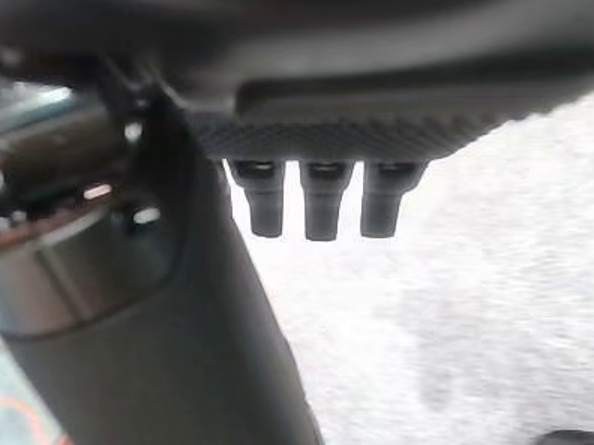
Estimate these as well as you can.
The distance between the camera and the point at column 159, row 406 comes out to 6.4cm.
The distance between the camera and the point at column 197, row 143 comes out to 6.6cm.
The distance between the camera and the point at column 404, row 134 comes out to 7.2cm.
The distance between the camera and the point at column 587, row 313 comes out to 54.3cm.
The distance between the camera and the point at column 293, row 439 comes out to 8.2cm.
